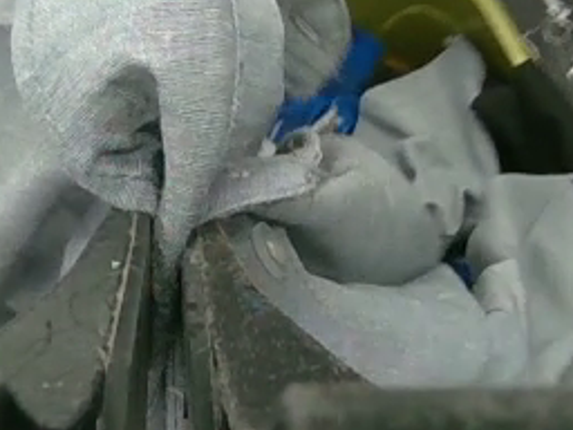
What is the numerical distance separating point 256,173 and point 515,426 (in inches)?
4.08

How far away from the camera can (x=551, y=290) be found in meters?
0.397

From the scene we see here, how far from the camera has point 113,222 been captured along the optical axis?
13.7 cm

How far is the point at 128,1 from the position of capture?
12.2 centimetres

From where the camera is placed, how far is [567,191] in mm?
421

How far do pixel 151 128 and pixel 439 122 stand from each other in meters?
0.394

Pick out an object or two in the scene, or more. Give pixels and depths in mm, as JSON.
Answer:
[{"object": "shirt", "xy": [151, 5], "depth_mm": 120}]

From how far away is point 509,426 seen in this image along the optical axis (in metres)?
0.035

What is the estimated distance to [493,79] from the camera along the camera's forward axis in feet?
1.636

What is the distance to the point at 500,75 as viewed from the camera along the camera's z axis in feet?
1.600

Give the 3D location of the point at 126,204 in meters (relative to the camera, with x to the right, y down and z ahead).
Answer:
(-0.025, -0.002, 0.134)

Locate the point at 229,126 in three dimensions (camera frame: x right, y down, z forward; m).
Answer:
(-0.008, -0.013, 0.125)

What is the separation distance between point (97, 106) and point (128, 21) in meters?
0.014

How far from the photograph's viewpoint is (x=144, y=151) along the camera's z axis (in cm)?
13.2
